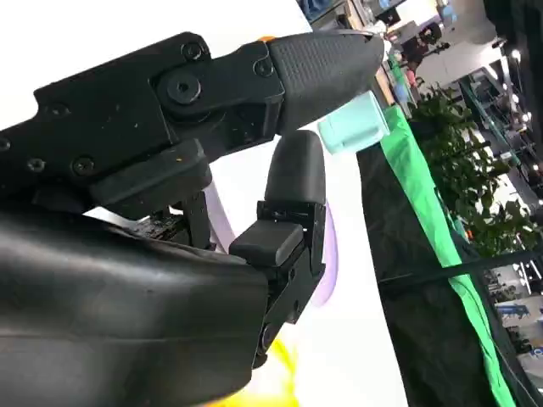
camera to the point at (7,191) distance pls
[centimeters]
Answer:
5.5 centimeters
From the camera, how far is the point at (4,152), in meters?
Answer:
0.054 meters
